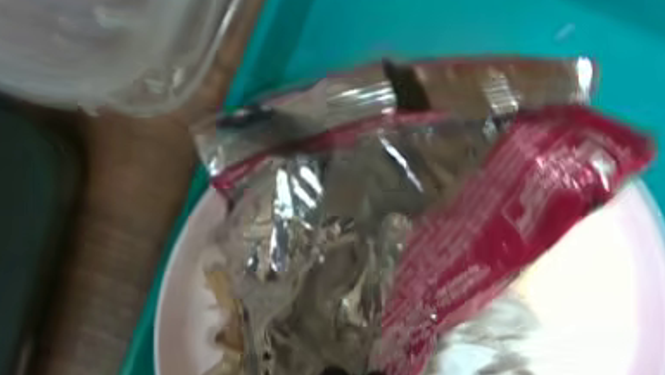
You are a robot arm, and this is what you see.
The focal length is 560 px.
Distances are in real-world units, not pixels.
1. What distance separates the point at x=230, y=42 from the point at x=560, y=356?
17 centimetres
2. How far back from the lens is the point at x=230, y=42?
20 centimetres
3. In three-dimensional space, how far apart are the point at x=399, y=18 and the point at x=539, y=311?
12 centimetres
4. What distance separates the point at x=539, y=311 from the camera?
21 centimetres
